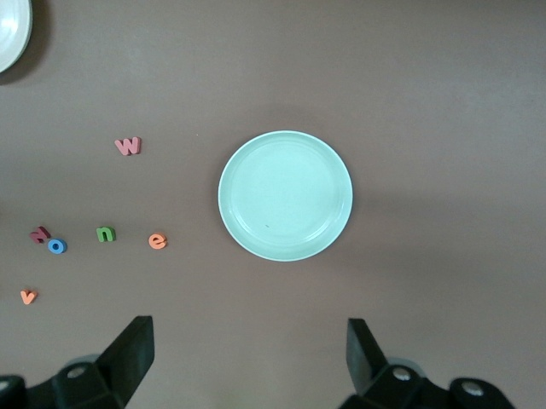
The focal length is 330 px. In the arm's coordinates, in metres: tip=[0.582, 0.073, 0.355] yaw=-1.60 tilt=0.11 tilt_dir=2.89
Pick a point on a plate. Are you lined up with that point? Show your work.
Plate: at (285, 189)
Going straight down, the gripper lands at: (271, 193)
Offset right in the image ≈ 0.022 m
Offset up in the image ≈ 0.007 m
Image right, in the arm's axes = (cos(yaw), sin(yaw)) = (cos(-1.60), sin(-1.60)) = (-0.029, -1.000)
Image up, in the arm's axes = (-sin(yaw), cos(yaw)) = (1.000, -0.029)
Move = offset right × image right + offset up × image up = 0.022 × (-0.029, -1.000) + 0.007 × (1.000, -0.029) = (0.006, -0.022) m
Target = tip + move = (0.582, 0.073) + (0.006, -0.022) = (0.588, 0.051) m
Length of the move = √(0.006² + (-0.022)²) = 0.023 m
Lined up (within 0.02 m)? 0.023 ≥ 0.02, so no
